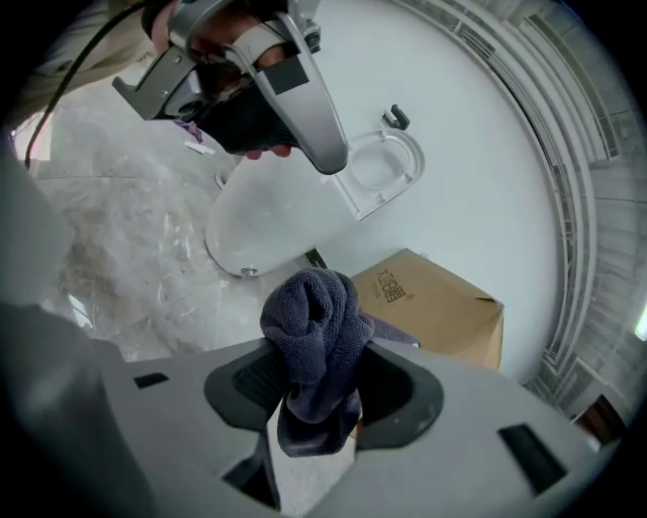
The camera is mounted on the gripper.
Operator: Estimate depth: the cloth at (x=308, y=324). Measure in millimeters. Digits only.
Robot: 85
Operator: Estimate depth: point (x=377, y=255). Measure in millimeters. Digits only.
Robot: 1020
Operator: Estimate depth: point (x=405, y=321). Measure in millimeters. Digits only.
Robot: 406
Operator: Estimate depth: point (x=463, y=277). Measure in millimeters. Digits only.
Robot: 931
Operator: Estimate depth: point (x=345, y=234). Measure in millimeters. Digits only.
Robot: 1022
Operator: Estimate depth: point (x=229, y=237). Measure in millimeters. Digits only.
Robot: 368
